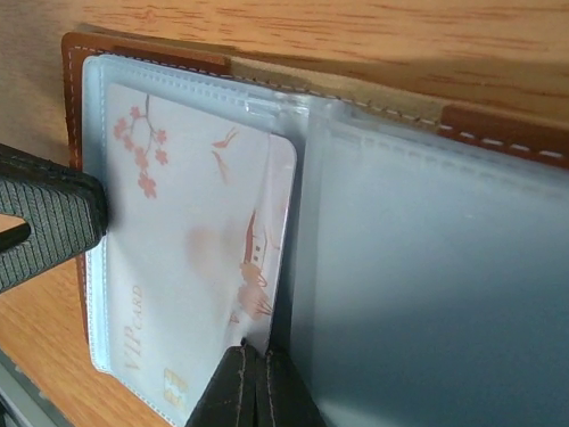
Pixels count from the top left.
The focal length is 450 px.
### Measure how far the white credit card at <188, 248> and the point at <71, 71> are from each other. I need it in centimeters. Return JSON.
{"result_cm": 6.3}

### Compute the depth of the white credit card at <188, 248> in camera coordinates. I need it in centimeters. Return JSON.
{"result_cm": 9.4}

### need distance the point at <189, 52> to the point at <212, 56>
I need it in centimeters. Return JSON.
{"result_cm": 0.7}

### Please identify which of the point at <18, 161> and the point at <470, 89> is nearest the camera. Return JSON.
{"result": "point at <470, 89>"}

